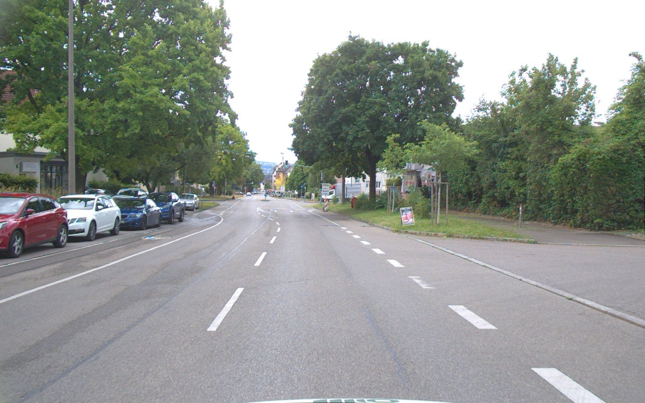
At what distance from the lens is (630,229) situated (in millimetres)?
20120

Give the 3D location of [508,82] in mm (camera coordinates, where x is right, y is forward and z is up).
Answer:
(9861, 29589, 6031)

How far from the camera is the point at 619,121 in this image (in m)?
20.7

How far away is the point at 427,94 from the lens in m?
42.1

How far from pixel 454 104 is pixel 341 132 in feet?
32.3

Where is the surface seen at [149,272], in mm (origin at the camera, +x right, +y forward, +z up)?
(-3620, 11033, -1447)

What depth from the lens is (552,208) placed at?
79.7 ft

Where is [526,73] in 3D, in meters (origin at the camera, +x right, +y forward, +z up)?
(9.67, 26.37, 5.80)

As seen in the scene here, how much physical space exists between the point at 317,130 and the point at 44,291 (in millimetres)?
34107

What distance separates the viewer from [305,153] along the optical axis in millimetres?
47012

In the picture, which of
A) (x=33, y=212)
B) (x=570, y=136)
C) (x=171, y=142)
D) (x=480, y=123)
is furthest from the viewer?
(x=171, y=142)

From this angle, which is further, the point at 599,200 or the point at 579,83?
the point at 579,83

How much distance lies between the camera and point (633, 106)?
20905 mm

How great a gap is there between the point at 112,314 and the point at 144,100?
872 inches

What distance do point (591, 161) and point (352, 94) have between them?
82.2ft

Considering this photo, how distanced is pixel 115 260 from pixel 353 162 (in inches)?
1714

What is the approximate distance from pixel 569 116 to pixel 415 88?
785 inches

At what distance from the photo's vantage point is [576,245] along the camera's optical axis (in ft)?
55.9

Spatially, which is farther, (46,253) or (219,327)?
(46,253)

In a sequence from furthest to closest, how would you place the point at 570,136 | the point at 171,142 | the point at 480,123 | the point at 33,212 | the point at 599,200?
the point at 171,142 → the point at 480,123 → the point at 570,136 → the point at 599,200 → the point at 33,212

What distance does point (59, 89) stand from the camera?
103ft

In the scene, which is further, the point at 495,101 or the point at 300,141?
the point at 300,141

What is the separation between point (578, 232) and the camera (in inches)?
801
